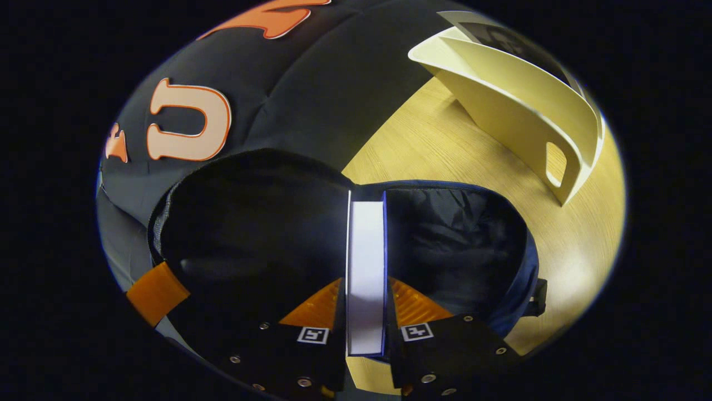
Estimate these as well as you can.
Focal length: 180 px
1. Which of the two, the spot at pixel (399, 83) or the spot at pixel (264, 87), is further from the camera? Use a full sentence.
As for the spot at pixel (399, 83) and the spot at pixel (264, 87), the farther away is the spot at pixel (399, 83).
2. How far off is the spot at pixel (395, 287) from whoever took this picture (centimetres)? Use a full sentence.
The spot at pixel (395, 287) lies at roughly 11.9 centimetres from the camera.
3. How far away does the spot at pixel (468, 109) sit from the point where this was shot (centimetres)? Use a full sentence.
Seen from the camera, the spot at pixel (468, 109) lies at a depth of 19.8 centimetres.
